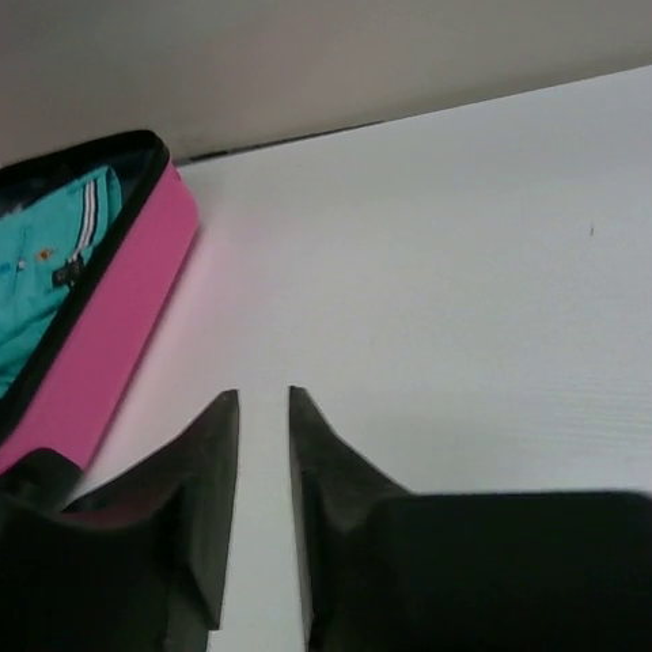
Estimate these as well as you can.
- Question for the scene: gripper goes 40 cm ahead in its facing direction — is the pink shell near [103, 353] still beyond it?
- nope
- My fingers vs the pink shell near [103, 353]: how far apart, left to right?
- My estimate is 15.3 cm left.
